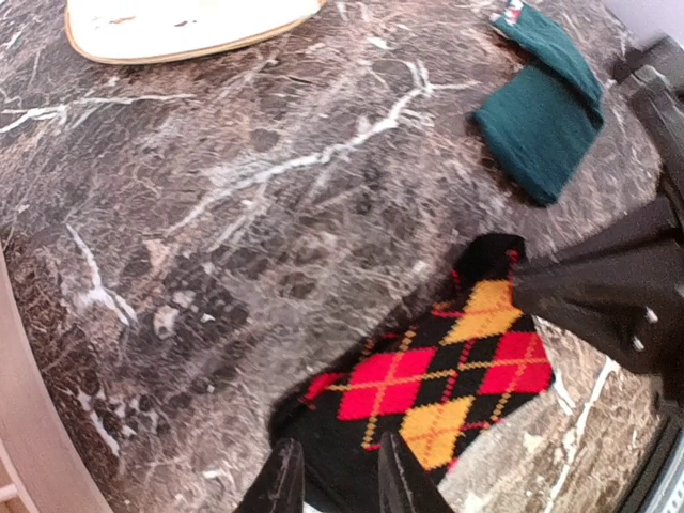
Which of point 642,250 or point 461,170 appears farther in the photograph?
point 461,170

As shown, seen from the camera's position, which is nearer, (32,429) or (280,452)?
(280,452)

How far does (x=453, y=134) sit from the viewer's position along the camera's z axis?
0.22m

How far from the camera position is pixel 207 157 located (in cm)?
19.1

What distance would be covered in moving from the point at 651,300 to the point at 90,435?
0.854 ft

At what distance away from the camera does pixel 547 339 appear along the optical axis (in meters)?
0.20

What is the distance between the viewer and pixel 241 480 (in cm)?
15.9

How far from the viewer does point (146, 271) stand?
0.17m

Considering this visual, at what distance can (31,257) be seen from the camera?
6.43 inches

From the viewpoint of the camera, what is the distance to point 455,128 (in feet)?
0.72

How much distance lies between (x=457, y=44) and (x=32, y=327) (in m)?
0.34

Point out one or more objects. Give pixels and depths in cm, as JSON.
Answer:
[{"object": "teal-green sock", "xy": [545, 113], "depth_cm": 23.2}]

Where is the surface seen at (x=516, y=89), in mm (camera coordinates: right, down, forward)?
(138, -127, 233)

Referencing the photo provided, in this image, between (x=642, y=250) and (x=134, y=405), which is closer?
(x=642, y=250)

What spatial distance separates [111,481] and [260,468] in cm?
8.5

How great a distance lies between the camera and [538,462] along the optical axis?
18.3 cm

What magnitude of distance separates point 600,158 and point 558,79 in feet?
0.24

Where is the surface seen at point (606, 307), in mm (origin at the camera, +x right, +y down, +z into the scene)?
(117, 21, 126)
